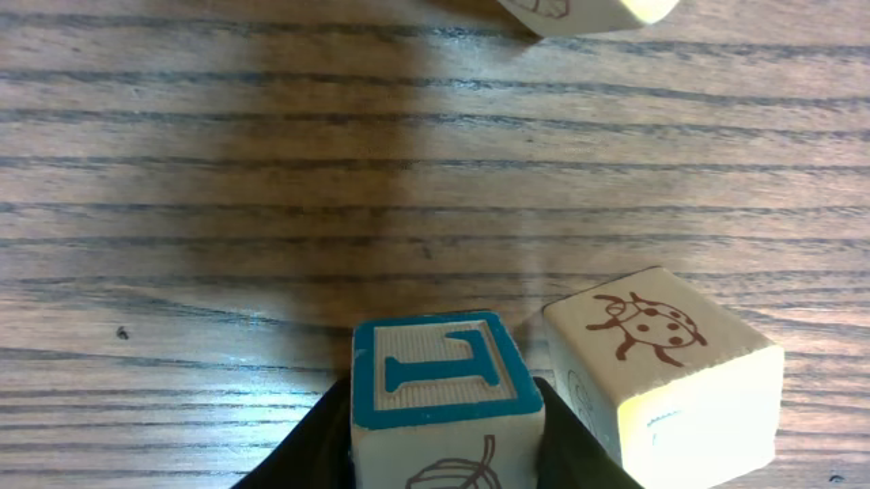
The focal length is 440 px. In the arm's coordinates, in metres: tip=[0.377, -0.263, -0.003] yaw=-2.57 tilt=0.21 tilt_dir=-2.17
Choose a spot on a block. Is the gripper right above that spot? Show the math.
Block: pixel (669, 371)
Where the gripper would land: (428, 387)
Gap right in the picture: about 0.035 m
Gap up in the picture: about 0.020 m
Picture right, in the arm's axes = (cos(yaw), sin(yaw)) = (cos(-2.57), sin(-2.57)) = (-0.841, -0.541)
Picture up, in the arm's axes = (-sin(yaw), cos(yaw)) = (0.541, -0.841)
Move = gap right * picture right + gap up * picture up = 0.035 * (-0.841, -0.541) + 0.020 * (0.541, -0.841) = (-0.019, -0.036) m
Goal = tip + move = (0.377, -0.263) + (-0.019, -0.036) = (0.358, -0.299) m
Length of the move = sqrt((-0.019)^2 + (-0.036)^2) = 0.041 m
Lined up (within 0.02 m)? 0.041 >= 0.02, so no
